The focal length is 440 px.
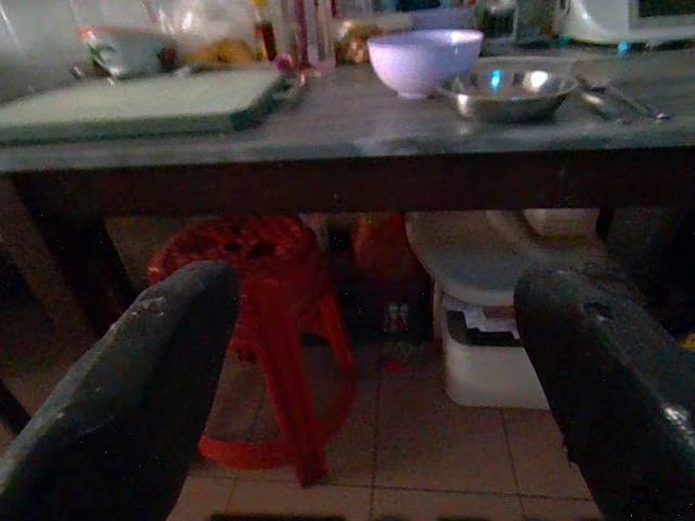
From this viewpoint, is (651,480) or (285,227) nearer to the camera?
(651,480)

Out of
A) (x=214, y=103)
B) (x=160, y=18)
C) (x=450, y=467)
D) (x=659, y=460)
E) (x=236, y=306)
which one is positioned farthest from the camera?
(x=450, y=467)

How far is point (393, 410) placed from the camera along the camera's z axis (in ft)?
3.326

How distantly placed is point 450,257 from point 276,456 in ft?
1.793

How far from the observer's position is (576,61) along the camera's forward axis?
0.713 meters

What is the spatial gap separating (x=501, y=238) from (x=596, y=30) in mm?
444

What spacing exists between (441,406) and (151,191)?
31.39 inches

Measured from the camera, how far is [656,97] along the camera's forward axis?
1.692 feet

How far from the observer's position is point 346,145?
442mm

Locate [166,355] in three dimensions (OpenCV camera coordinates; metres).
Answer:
(-0.028, 0.015, 0.066)

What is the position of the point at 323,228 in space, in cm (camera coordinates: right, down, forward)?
(-7.6, -7.5, 107.2)

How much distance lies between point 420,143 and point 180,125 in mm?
264

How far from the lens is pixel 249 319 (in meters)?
0.682

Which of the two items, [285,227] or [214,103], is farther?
[285,227]

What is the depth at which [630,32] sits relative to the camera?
2.326ft

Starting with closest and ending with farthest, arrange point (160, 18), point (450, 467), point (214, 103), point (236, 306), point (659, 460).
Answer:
1. point (659, 460)
2. point (236, 306)
3. point (214, 103)
4. point (160, 18)
5. point (450, 467)

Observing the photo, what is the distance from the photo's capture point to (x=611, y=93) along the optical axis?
51.6 cm

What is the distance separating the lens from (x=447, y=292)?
92.8cm

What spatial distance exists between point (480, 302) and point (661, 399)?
0.866 meters

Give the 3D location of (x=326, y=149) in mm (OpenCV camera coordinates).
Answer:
(-28, -111, 445)

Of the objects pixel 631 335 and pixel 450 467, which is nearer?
pixel 631 335

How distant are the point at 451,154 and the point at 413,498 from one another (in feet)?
2.365

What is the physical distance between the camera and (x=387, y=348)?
45.26 inches
